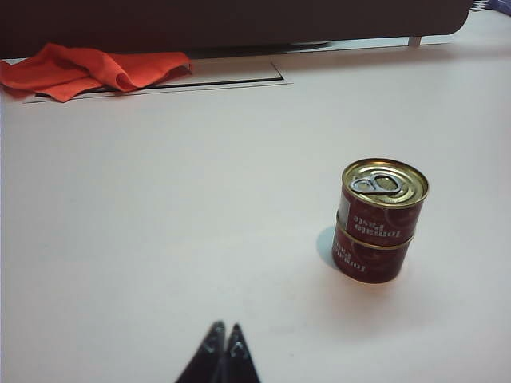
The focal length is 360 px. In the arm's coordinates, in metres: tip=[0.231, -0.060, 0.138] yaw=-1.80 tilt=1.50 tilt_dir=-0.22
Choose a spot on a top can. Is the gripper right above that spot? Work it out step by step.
Top can: pixel (384, 183)
Going straight down, the gripper lands: below the picture
Offset right in the picture ~ 0.086 m
Offset up in the picture ~ 0.143 m
Picture right, in the arm's axes = (cos(yaw), sin(yaw)) = (cos(-1.80), sin(-1.80)) = (-0.227, -0.974)
Picture up, in the arm's axes = (-sin(yaw), cos(yaw)) = (0.974, -0.227)
Move = offset right * picture right + offset up * picture up = 0.086 * (-0.227, -0.974) + 0.143 * (0.974, -0.227) = (0.120, -0.116) m
New position = tip + move = (0.231, -0.060) + (0.120, -0.116) = (0.351, -0.176) m
Distance to move = sqrt(0.120**2 + (-0.116)**2) = 0.167 m
Lined up (within 0.02 m)? 0.167 >= 0.02, so no
